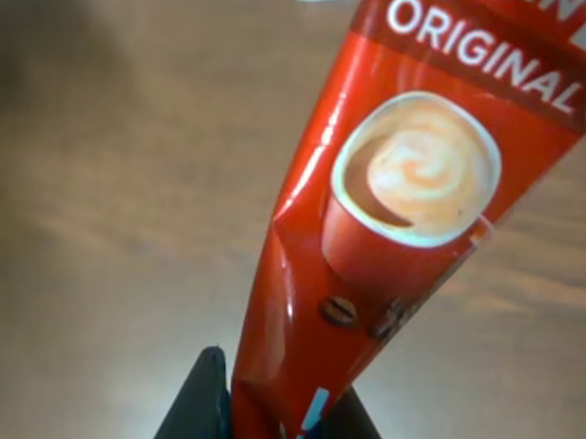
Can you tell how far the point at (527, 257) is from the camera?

~378 mm

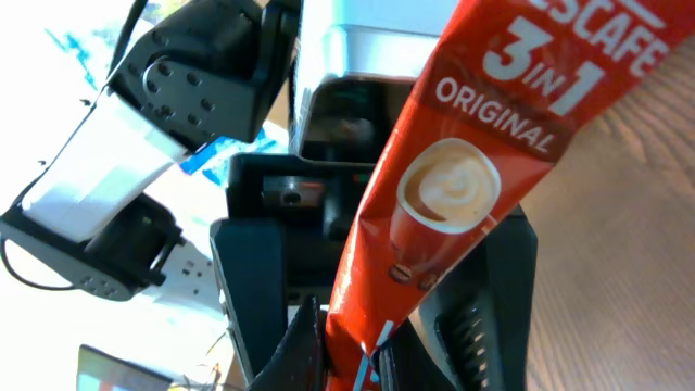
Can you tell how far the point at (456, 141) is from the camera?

~51 mm

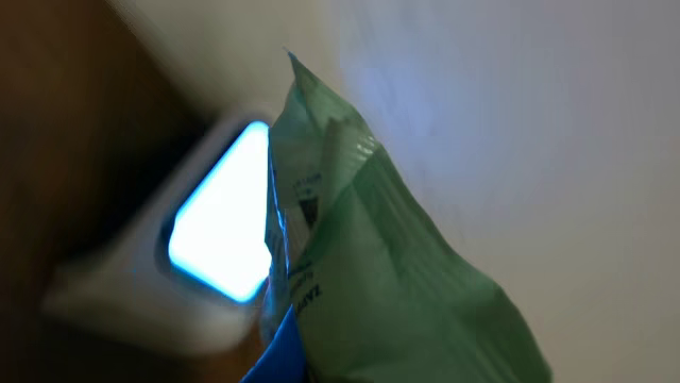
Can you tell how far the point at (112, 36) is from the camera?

~207 mm

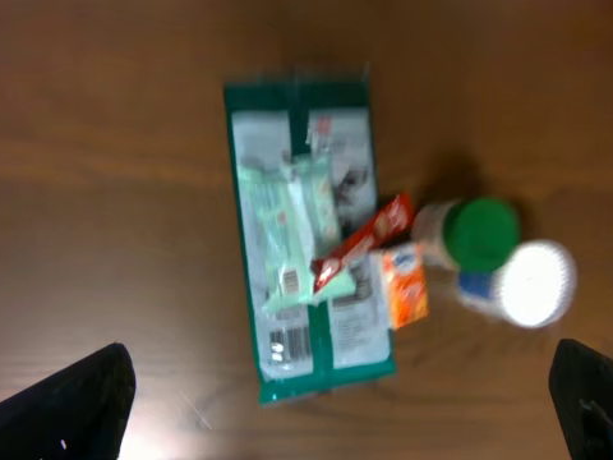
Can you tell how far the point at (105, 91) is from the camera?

~364 mm

